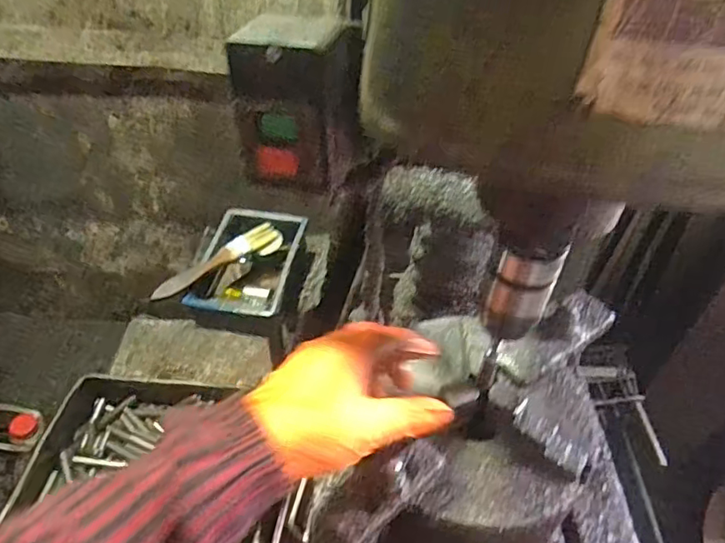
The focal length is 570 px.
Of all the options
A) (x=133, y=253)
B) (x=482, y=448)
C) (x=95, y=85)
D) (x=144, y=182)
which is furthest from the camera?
(x=133, y=253)

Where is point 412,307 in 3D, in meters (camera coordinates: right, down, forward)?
(0.058, 0.042, 0.665)

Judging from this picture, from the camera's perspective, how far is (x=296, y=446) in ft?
1.104

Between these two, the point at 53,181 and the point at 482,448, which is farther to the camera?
the point at 53,181

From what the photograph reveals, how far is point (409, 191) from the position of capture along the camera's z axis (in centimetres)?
51.6

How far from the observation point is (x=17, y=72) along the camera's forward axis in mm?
1215

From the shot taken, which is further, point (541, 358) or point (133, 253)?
point (133, 253)

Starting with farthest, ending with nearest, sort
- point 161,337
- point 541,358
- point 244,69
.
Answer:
point 161,337
point 541,358
point 244,69

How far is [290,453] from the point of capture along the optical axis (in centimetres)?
33.5

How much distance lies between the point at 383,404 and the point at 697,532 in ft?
4.576

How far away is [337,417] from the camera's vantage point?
1.201ft

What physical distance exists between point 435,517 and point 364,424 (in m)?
0.098

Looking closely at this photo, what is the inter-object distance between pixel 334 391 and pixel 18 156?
57.89 inches

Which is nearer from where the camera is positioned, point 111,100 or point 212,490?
point 212,490

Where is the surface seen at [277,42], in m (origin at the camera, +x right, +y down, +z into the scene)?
(-0.044, -0.117, 0.294)

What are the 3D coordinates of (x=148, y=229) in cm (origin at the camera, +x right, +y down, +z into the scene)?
(-58.7, -11.6, 157.3)

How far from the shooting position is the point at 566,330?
50.3cm

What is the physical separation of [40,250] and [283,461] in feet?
5.386

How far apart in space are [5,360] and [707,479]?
6.528 ft

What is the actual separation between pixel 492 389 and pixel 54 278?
167.2 cm

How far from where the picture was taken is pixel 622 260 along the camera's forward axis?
129.4 centimetres

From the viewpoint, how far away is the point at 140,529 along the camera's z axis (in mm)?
298

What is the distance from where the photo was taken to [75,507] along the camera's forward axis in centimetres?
30.3
